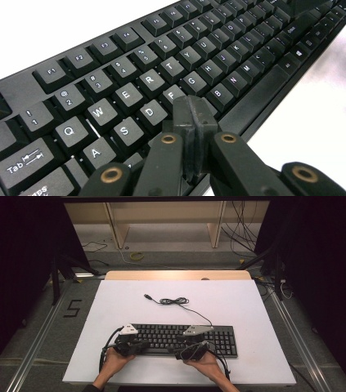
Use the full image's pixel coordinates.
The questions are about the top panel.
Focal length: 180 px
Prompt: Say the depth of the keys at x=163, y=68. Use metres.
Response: Roughly 0.127 metres.

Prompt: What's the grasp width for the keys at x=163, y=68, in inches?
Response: roughly 0.6 inches

